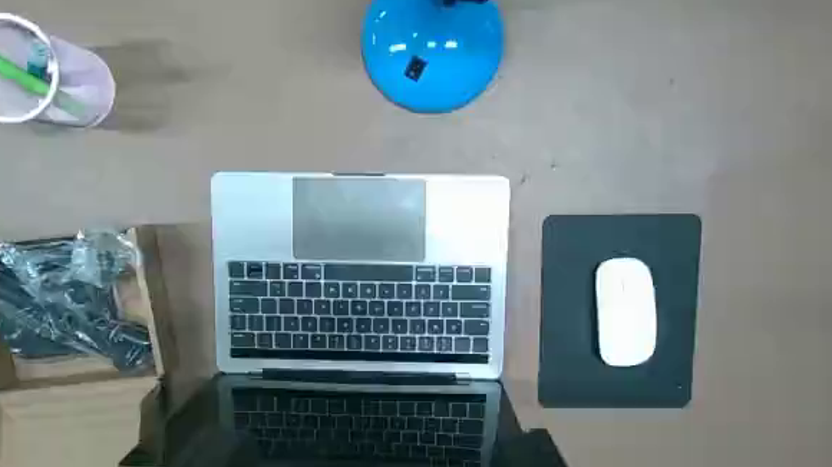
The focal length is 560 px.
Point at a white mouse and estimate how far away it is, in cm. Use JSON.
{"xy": [624, 308], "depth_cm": 55.5}
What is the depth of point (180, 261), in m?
0.585
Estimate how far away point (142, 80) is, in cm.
56.1
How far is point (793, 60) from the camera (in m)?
0.543
